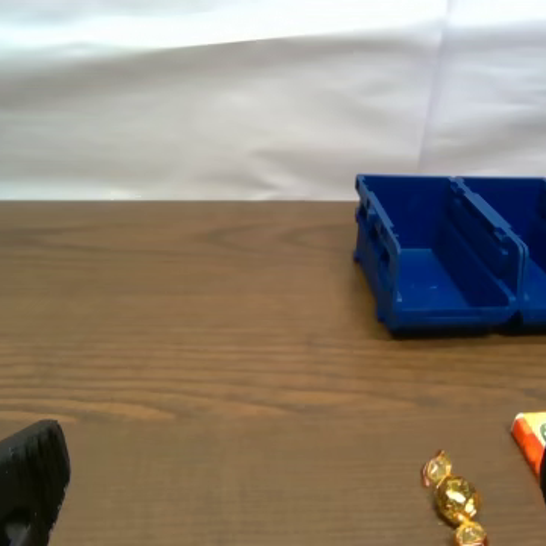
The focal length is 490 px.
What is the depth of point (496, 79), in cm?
56.2
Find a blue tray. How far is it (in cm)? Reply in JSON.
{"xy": [489, 251], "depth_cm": 40.5}
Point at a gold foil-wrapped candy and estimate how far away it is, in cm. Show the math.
Pixel: (454, 492)
Edge pixels: (438, 513), (475, 490)
Span in pixels = √((475 − 438)² + (513 − 490)²) = 44 px
Physical span ≈ 2.4 cm
Depth = focal length × physical span ÷ span in pixels = 490 × 2.4 ÷ 44 = 26.7 cm
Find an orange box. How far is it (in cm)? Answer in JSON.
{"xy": [536, 423], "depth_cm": 30.3}
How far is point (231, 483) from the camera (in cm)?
28.0
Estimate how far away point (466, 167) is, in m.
0.61
